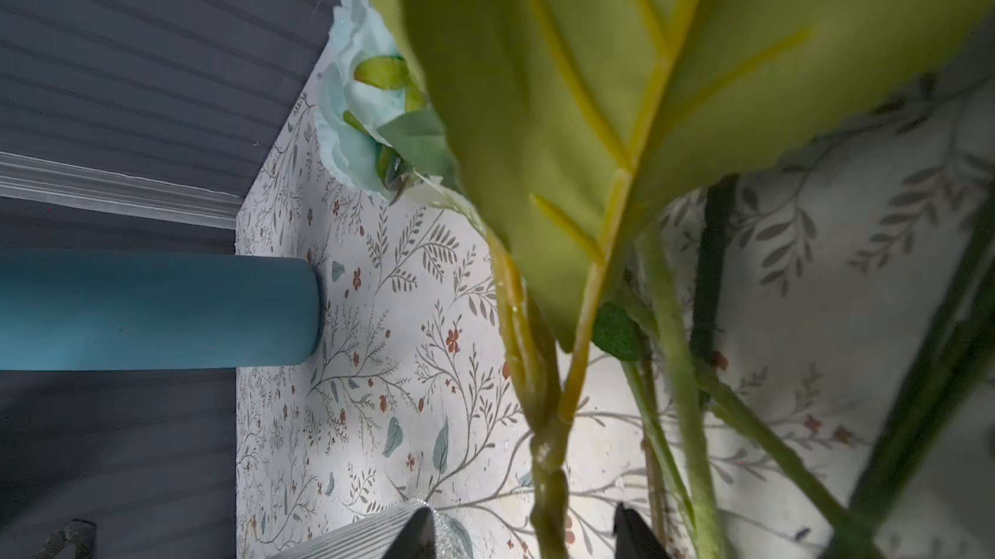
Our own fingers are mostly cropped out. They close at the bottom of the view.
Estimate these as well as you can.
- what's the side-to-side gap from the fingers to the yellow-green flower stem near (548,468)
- Right: 0.6 centimetres.
